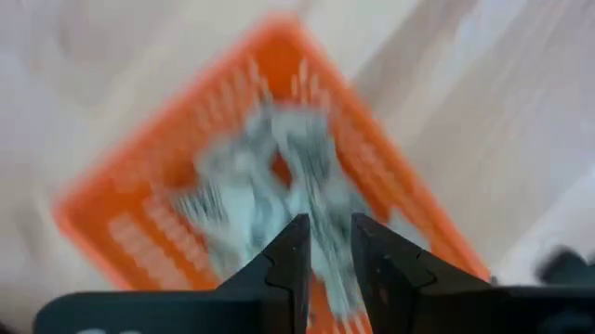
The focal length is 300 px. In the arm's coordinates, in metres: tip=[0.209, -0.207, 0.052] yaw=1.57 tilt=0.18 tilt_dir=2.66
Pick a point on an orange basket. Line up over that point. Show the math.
Orange basket: pixel (121, 222)
Going straight down, the gripper lands at: (314, 194)
Error right in the image ≈ -0.082 m
Error up in the image ≈ -0.004 m
Image right, in the arm's axes = (cos(yaw), sin(yaw)) = (cos(1.57), sin(1.57)) = (0.001, 1.000)
Image up, in the arm's axes = (-sin(yaw), cos(yaw)) = (-1.000, 0.001)
Move = error right · image right + error up · image up = -0.082 · (0.001, 1.000) + (-0.004) · (-1.000, 0.001) = (0.004, -0.082) m
Target = tip + move = (0.209, -0.207) + (0.004, -0.082) = (0.213, -0.289) m
Length of the move = √(0.004² + (-0.082)²) = 0.082 m
Lined up before the move (within 0.02 m)? 0.082 ≥ 0.02, so no
